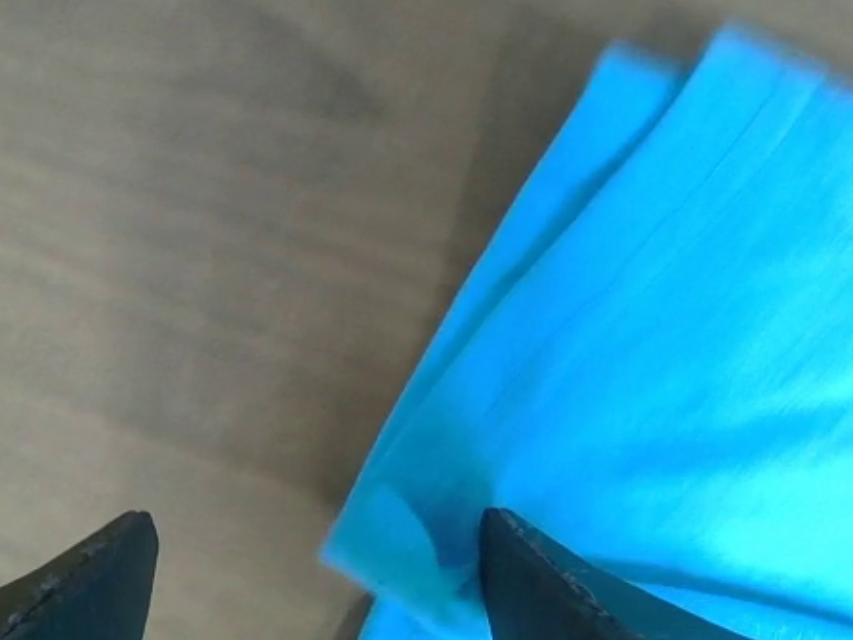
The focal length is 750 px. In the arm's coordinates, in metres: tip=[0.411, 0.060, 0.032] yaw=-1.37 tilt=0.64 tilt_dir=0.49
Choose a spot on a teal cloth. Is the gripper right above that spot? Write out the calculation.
Teal cloth: pixel (674, 365)
Where the gripper would land: (327, 489)
Offset right in the image ≈ 0.068 m
Offset up in the image ≈ 0.031 m
Image right, in the arm's axes = (cos(yaw), sin(yaw)) = (cos(-1.37), sin(-1.37)) = (0.199, -0.980)
Image up, in the arm's axes = (-sin(yaw), cos(yaw)) = (0.980, 0.199)
Move = offset right × image right + offset up × image up = 0.068 × (0.199, -0.980) + 0.031 × (0.980, 0.199) = (0.044, -0.060) m
Target = tip + move = (0.411, 0.060) + (0.044, -0.060) = (0.455, 0.000) m
Length of the move = √(0.044² + (-0.060)²) = 0.074 m
Lined up (within 0.02 m)? 0.074 ≥ 0.02, so no
